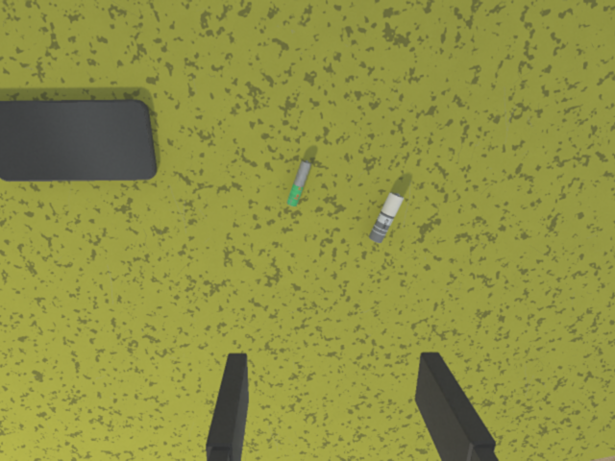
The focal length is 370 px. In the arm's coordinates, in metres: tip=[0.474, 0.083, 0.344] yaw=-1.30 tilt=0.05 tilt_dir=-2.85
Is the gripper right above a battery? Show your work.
Battery: pixel (299, 182)
Going straight down, the gripper lands at: (301, 182)
Offset right in the picture ≈ -0.002 m
Offset up in the picture ≈ 0.000 m
Picture right, in the arm's axes = (cos(yaw), sin(yaw)) = (cos(-1.30), sin(-1.30)) = (0.267, -0.964)
Picture up, in the arm's axes = (-sin(yaw), cos(yaw)) = (0.964, 0.267)
Move = offset right × picture right + offset up × picture up = -0.002 × (0.267, -0.964) + 0.000 × (0.964, 0.267) = (-0.001, 0.002) m
Target = tip + move = (0.474, 0.083) + (-0.001, 0.002) = (0.473, 0.085) m
Distance to move = √((-0.001)² + 0.002²) = 0.002 m
Lined up (within 0.02 m)? 0.002 < 0.02, so yes
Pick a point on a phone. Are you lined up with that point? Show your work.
Phone: pixel (69, 139)
Going straight down, the gripper lands at: (301, 182)
Offset right in the picture ≈ -0.210 m
Offset up in the picture ≈ 0.037 m
Picture right, in the arm's axes = (cos(yaw), sin(yaw)) = (cos(-1.30), sin(-1.30)) = (0.267, -0.964)
Picture up, in the arm's axes = (-sin(yaw), cos(yaw)) = (0.964, 0.267)
Move = offset right × picture right + offset up × picture up = -0.210 × (0.267, -0.964) + 0.037 × (0.964, 0.267) = (-0.020, 0.212) m
Target = tip + move = (0.474, 0.083) + (-0.020, 0.212) = (0.454, 0.295) m
Distance to move = √((-0.020)² + 0.212²) = 0.213 m
Lined up (within 0.02 m)? 0.213 ≥ 0.02, so no
